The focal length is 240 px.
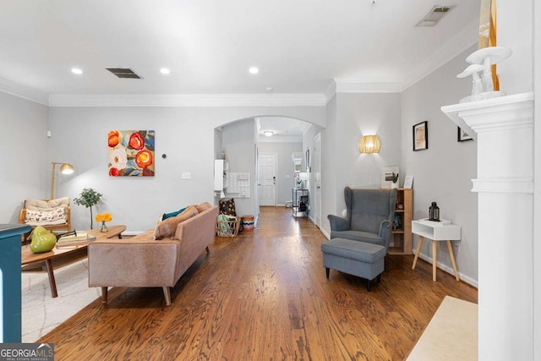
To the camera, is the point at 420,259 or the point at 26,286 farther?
the point at 420,259

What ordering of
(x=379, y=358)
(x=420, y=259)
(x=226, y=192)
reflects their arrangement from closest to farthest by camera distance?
(x=379, y=358) → (x=420, y=259) → (x=226, y=192)

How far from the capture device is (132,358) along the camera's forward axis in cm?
159

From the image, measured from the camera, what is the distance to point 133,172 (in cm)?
483

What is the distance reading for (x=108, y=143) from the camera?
486 centimetres

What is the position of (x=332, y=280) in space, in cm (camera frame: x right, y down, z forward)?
(72, 116, 279)

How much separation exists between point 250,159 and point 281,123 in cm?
232

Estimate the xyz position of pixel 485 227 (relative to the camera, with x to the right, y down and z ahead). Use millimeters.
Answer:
(769, 169, 855)

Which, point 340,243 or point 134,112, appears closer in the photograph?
point 340,243

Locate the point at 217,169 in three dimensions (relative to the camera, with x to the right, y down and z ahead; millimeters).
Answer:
(-1088, -226, 4930)

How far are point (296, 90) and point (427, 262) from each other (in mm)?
3546

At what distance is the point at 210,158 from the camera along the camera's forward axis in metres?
4.90

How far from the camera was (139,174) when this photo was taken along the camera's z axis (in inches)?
190

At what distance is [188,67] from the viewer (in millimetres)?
3604

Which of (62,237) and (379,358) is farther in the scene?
(62,237)

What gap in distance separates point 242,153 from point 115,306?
13.7 ft

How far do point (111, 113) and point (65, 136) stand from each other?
104cm

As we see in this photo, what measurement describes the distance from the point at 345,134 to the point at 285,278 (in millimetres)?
2598

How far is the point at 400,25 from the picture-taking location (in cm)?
267

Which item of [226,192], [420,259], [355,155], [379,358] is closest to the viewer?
[379,358]

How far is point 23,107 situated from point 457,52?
7.01 metres

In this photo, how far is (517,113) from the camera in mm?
775

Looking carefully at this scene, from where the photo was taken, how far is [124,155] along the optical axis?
4836 mm
